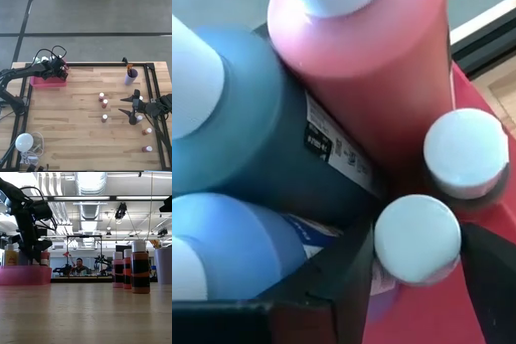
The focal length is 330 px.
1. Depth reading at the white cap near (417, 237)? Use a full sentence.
In camera coordinates, the white cap near (417, 237) has a depth of 9.7cm.
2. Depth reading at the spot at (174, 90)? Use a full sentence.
In camera coordinates, the spot at (174, 90) has a depth of 7.4cm.
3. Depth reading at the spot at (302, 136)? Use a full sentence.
In camera coordinates, the spot at (302, 136) has a depth of 9.7cm.
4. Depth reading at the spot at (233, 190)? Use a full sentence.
In camera coordinates, the spot at (233, 190) has a depth of 8.9cm.
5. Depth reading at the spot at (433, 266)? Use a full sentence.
In camera coordinates, the spot at (433, 266) has a depth of 9.4cm.
